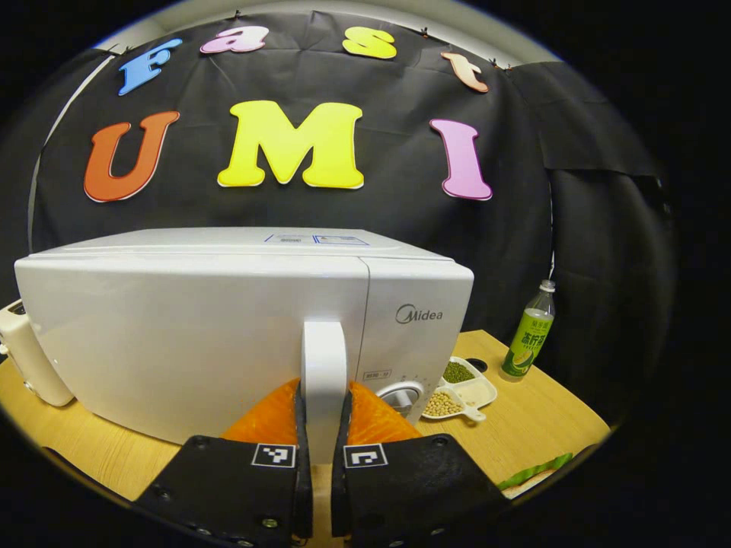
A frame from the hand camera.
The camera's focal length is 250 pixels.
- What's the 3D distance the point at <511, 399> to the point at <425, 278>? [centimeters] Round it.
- Roughly 33cm in a straight line.
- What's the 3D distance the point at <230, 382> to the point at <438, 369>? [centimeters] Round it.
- Roughly 13cm in a straight line.
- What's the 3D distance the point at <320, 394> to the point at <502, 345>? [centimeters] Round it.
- Roughly 49cm in a straight line.
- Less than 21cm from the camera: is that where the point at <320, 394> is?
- Yep
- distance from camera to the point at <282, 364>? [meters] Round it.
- That's 0.12m.
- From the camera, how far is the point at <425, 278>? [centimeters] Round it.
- 12cm, roughly.
